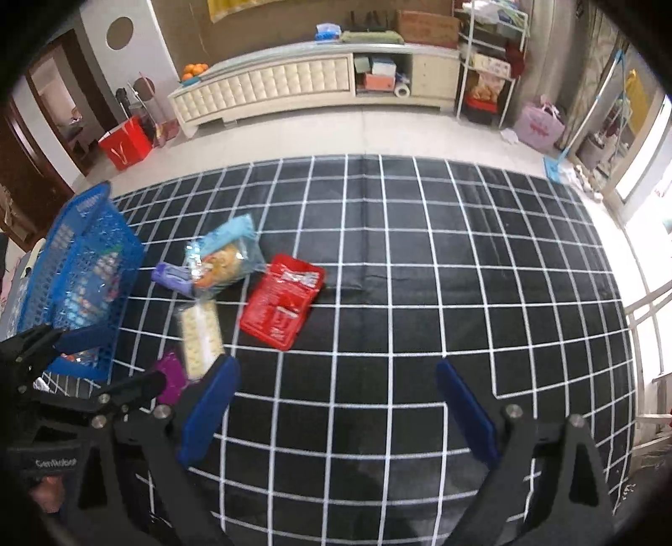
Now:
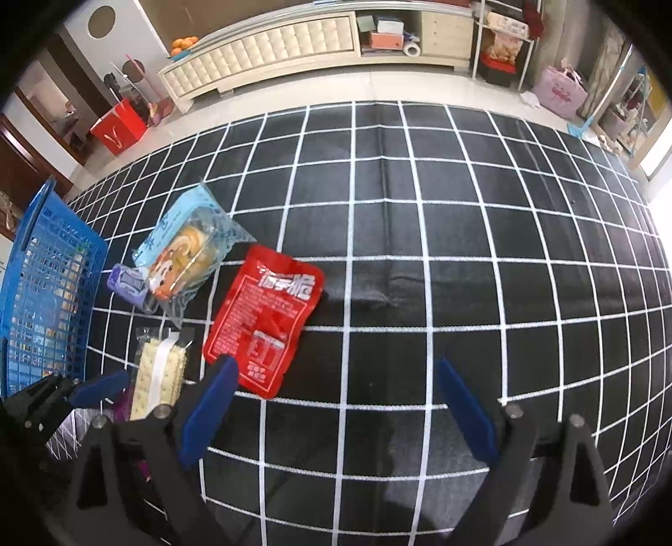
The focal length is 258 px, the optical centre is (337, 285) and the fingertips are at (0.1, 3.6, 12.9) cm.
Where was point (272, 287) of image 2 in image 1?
[290, 279]
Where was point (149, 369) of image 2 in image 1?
[191, 334]
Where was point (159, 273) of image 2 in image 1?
[201, 270]
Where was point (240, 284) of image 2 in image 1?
[268, 278]
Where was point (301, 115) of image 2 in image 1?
[306, 164]
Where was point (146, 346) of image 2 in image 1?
[185, 319]
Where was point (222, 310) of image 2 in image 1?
[254, 294]
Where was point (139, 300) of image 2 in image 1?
[185, 287]
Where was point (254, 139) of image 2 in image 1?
[271, 179]
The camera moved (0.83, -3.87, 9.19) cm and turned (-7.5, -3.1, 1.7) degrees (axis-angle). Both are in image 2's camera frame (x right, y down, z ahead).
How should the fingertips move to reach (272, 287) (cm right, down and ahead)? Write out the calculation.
Match in image 1: (290, 279)
Lens distortion: small
Corrected for the turn = (290, 279) rotated by (7.5, 3.1, -1.7) degrees = (303, 246)
Parallax in y = 246 - 287 = -41 px
Pixels from centre = 246 - 285 = -39 px
Depth = (focal length * move down - pixels from centre * move ahead) / parallax = (258 * (-3.87) - (-39) * 9.19) / (-41) = (-998.46 - (-358.41)) / (-41) = -640.05 / (-41) = 15.6 cm
Right of the camera = (x - centre x) * depth / focal length = (272 - 337) * 15.6 / 258 = -3.9 cm
Down from the camera = (y - centre y) * depth / focal length = (287 - 285) * 15.6 / 258 = 0.1 cm
From the fingertips = (right, down, depth) - fingertips = (-3.9, 0.1, 15.6) - (0.1, 3.6, 12.9) = (-4.0, -3.5, 2.7) cm
Would the fingertips close on that exact spot? no
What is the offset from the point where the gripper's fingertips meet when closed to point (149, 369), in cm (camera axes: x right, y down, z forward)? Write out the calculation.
Match in image 1: (191, 334)
Lens distortion: too large to triangulate
Estimated depth ~ 14.6 cm
Right of the camera ~ -13.9 cm
Down from the camera ~ 6.2 cm
From the fingertips = (right, down, depth) - fingertips = (-13.9, 6.2, 14.6) - (0.1, 3.6, 12.9) = (-14.0, 2.6, 1.7) cm
Would the fingertips close on that exact spot? no
